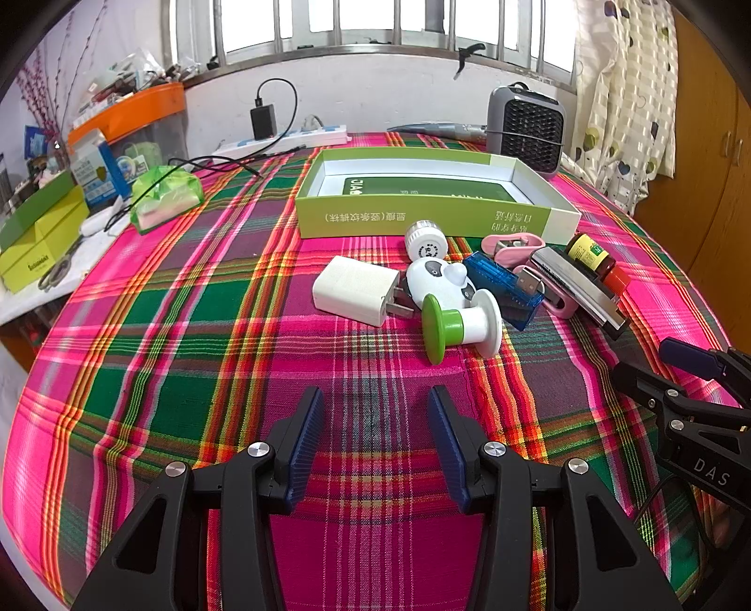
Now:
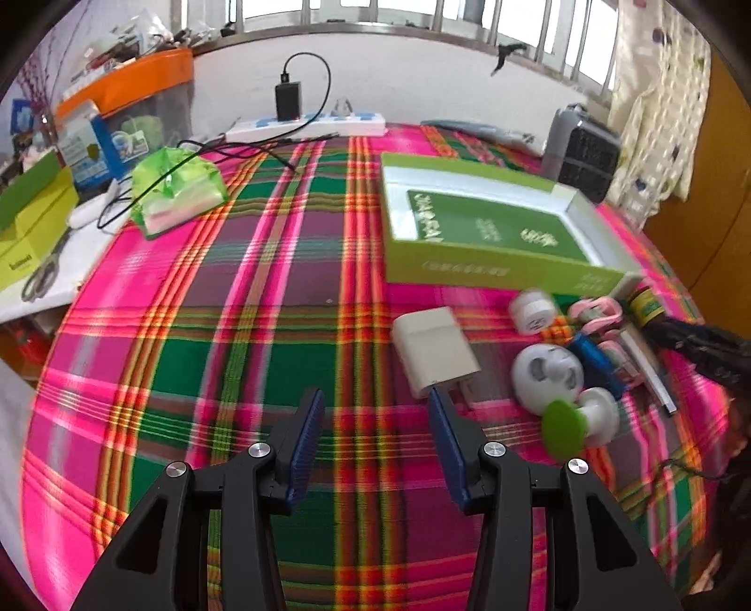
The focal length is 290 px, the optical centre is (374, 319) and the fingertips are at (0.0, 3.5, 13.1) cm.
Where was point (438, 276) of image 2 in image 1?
[344, 228]
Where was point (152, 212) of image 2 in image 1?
[143, 211]
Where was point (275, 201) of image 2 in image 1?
[238, 198]
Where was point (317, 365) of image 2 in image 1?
[234, 293]
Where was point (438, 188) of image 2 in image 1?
[375, 173]
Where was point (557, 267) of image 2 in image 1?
[460, 205]
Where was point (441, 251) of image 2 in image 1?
[339, 204]
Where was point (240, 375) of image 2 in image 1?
[181, 305]
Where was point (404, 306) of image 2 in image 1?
[310, 252]
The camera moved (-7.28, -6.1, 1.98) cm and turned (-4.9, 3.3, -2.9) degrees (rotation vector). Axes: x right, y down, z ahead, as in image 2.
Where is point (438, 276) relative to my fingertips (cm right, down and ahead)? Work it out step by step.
In image 1: (344, 228)
Lens distortion: small
With the camera's turn undone = (344, 228) rotated by (4.9, -3.3, 2.9) degrees = (331, 197)
Disparity in x = 331 − 438 = -107 px
Pixels from centre = 331 − 374 = -43 px
Depth = (focal length × move right − pixels from centre × move ahead) / disparity = (290 × (-7.28) − (-43) × 1.98) / (-107) = (-2111.2 − (-85.14)) / (-107) = -2026.06 / (-107) = 18.9 cm
Right of the camera ≈ 4.3 cm
Down from the camera ≈ -2.9 cm
Offset = (right, down, depth) − fingertips = (4.3, -2.9, 18.9) − (0.0, 3.5, 13.1) = (4.3, -6.4, 5.8) cm
Between the fingers? no
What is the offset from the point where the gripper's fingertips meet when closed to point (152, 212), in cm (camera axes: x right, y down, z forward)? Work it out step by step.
In image 1: (143, 211)
Lens distortion: too large to triangulate
Estimated depth ≈ 18.9 cm
Right of the camera ≈ -19.9 cm
Down from the camera ≈ -9.6 cm
Offset = (right, down, depth) − fingertips = (-19.9, -9.6, 18.9) − (0.0, 3.5, 13.1) = (-19.9, -13.1, 5.8) cm
Between the fingers? no
